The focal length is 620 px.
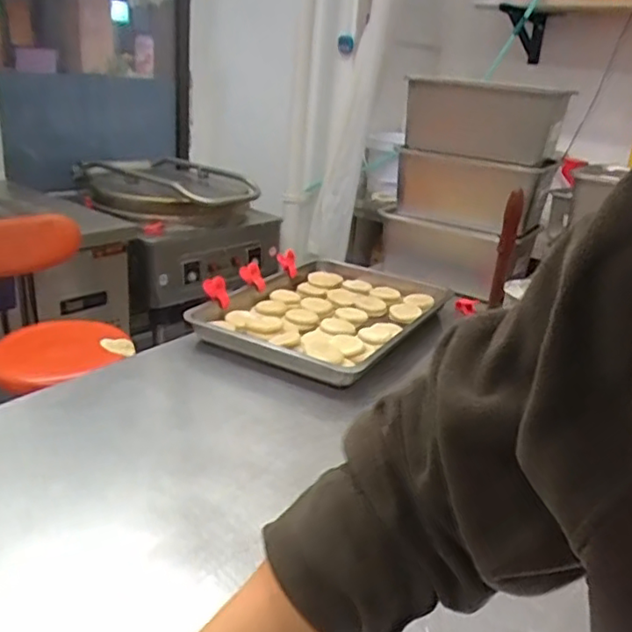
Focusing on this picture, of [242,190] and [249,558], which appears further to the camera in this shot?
[242,190]

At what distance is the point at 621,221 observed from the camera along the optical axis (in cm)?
24.1

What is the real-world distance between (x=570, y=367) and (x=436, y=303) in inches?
41.44

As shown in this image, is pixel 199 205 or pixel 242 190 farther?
pixel 242 190

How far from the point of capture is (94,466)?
0.719m

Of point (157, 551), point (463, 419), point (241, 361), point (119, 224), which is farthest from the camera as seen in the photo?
point (119, 224)

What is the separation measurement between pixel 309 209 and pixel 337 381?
1.901m

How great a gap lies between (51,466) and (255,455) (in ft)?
0.773

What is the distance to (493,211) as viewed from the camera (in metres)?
1.415

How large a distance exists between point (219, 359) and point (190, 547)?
409 millimetres

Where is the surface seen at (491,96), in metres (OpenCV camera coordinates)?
(0.407, -0.511, 1.444)

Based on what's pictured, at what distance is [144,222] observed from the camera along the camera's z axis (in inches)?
79.93

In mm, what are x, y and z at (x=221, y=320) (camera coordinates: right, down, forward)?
(-168, 9, 1108)

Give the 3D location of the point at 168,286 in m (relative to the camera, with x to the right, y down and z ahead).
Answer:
(-0.495, -0.098, 2.082)

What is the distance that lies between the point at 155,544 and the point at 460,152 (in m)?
1.144

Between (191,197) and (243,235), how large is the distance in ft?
0.767

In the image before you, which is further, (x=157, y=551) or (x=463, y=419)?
(x=157, y=551)

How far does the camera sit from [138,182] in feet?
6.937

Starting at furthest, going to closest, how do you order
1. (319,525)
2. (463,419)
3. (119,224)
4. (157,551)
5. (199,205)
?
1. (199,205)
2. (119,224)
3. (157,551)
4. (319,525)
5. (463,419)

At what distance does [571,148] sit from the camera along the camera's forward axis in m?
2.274

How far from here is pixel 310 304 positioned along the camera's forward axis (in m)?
1.233

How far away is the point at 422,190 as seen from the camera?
1.484m

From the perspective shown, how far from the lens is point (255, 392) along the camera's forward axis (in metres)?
0.917
